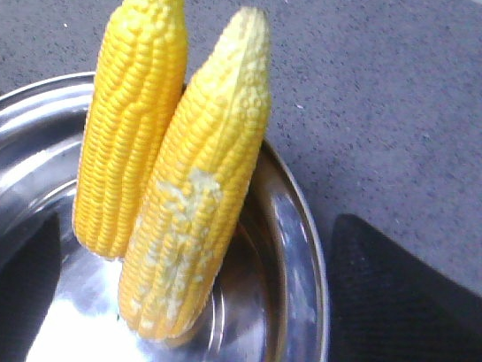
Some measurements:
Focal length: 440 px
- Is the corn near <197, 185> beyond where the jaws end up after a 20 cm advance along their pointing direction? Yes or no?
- no
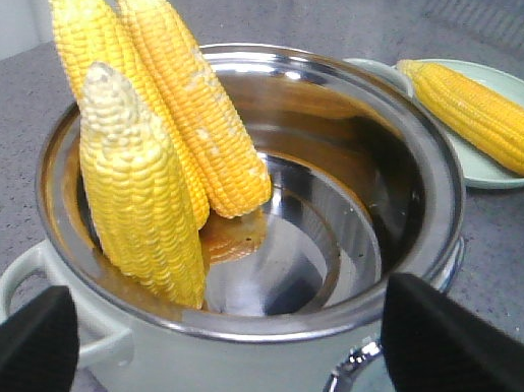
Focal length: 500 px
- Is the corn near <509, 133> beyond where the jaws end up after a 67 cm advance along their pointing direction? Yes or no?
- no
